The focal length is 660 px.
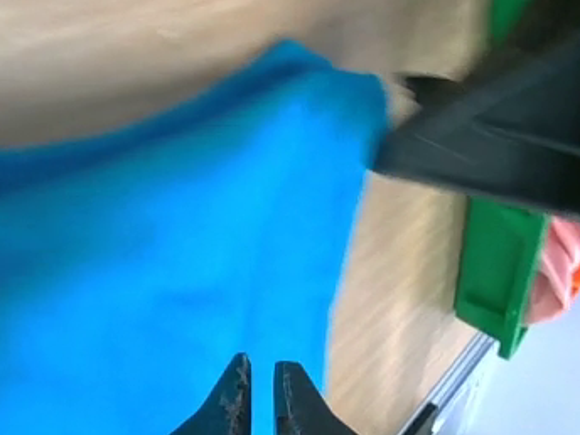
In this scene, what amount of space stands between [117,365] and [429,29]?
23.4 centimetres

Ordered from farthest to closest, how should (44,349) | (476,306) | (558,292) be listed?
(476,306) > (558,292) > (44,349)

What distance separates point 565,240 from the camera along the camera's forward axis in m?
0.497

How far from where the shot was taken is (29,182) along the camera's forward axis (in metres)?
0.156

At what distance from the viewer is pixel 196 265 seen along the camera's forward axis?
0.649 ft

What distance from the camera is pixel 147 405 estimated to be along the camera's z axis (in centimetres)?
19.8

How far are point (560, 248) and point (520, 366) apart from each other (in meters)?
0.409

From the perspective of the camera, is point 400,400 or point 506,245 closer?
point 506,245

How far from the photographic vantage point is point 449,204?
0.468 metres

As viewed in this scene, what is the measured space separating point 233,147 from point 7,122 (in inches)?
2.59

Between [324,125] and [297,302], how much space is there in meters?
0.080

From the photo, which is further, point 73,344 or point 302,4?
point 302,4

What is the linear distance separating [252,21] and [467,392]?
0.696 metres

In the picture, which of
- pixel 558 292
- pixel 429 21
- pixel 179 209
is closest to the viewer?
pixel 179 209

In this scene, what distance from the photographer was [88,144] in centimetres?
17.7

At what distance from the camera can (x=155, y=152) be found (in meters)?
0.182

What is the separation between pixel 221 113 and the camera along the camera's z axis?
0.691ft

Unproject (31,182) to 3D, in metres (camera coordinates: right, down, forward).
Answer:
(-0.061, -0.008, 0.156)

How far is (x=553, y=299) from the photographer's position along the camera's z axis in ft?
1.640

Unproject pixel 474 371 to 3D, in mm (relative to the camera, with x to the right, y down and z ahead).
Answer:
(221, 185, 783)

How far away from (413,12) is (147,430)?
0.220m

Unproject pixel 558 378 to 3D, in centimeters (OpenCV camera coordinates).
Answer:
(34.1, 20.4, 82.7)
